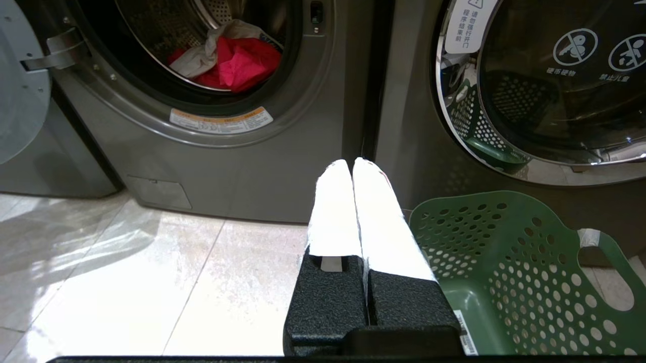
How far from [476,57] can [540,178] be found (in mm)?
292

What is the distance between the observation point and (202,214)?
3.240ft

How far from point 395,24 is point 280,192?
1.612 ft

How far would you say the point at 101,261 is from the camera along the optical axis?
884 millimetres

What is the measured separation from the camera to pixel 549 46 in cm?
47.4

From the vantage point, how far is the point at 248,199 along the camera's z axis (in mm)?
887

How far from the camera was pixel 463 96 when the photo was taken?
21.39 inches

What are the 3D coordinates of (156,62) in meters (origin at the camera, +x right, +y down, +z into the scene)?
(-0.392, -0.283, 0.764)

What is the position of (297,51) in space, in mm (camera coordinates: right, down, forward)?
(-48, -246, 612)

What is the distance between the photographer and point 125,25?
2.342 ft

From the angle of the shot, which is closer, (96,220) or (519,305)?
(519,305)

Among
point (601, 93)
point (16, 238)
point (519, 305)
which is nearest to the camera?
point (601, 93)

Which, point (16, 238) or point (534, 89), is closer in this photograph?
point (534, 89)

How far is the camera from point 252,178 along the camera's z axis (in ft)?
2.700

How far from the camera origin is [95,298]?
812 millimetres

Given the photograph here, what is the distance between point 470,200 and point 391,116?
220 millimetres

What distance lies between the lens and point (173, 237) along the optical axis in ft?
3.076

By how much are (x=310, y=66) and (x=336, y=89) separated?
0.229 ft

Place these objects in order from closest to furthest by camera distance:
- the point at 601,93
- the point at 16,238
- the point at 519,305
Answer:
the point at 601,93 < the point at 519,305 < the point at 16,238

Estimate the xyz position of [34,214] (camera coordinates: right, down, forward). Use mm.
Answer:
(-890, 99, 997)

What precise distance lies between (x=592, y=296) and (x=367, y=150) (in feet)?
1.598

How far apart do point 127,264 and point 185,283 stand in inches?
7.23

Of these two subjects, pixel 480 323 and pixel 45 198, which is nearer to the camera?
pixel 480 323
